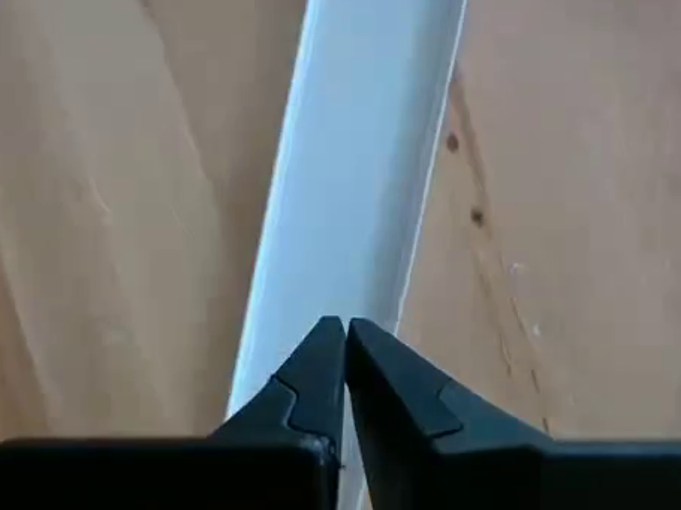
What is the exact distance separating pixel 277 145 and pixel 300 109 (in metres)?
0.01

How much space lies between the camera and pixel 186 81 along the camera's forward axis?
17.1 cm

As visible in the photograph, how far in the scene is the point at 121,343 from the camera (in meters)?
0.17

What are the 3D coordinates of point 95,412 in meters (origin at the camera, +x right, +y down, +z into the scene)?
(-0.092, 0.059, 0.173)

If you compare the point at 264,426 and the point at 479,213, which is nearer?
the point at 264,426

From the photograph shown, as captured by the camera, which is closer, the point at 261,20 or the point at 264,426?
the point at 264,426

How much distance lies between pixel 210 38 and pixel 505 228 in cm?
12.3

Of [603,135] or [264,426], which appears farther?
[603,135]

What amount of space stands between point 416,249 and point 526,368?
0.05 m

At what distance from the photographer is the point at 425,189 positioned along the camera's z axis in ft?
0.54

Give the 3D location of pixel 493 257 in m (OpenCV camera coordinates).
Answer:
(0.051, 0.001, 0.166)

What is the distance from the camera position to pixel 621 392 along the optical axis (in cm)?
16.4

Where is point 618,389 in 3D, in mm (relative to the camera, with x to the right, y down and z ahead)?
(91, 44, 164)

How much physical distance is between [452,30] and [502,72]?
22 millimetres

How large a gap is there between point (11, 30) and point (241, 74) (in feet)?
0.31

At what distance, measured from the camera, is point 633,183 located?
164 millimetres

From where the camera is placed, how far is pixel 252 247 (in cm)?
17.0

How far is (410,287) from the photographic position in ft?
0.55

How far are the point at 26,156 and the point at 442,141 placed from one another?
0.15 m

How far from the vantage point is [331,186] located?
15.9 cm

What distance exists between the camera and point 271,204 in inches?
6.47
